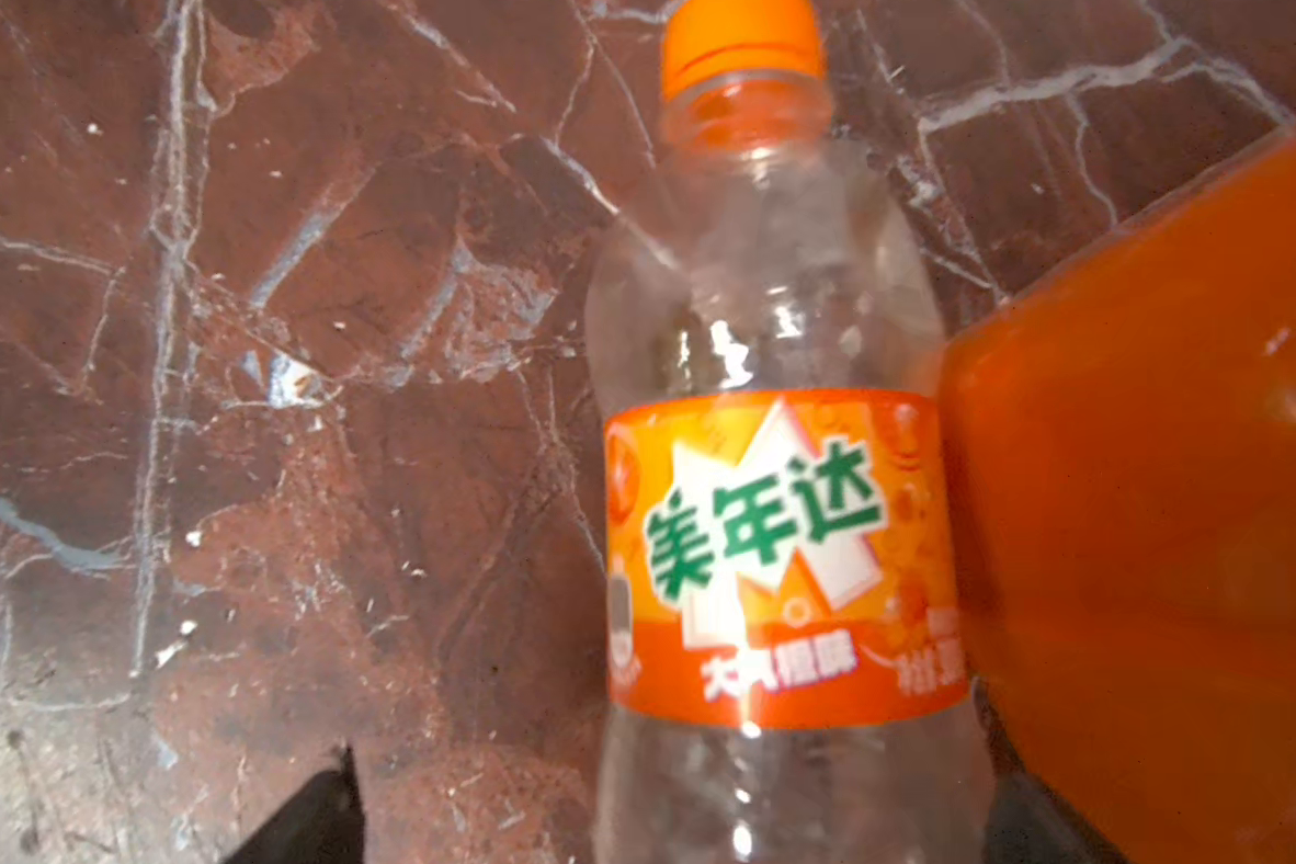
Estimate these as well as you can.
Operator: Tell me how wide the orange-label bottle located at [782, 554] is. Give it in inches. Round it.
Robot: ~2 inches
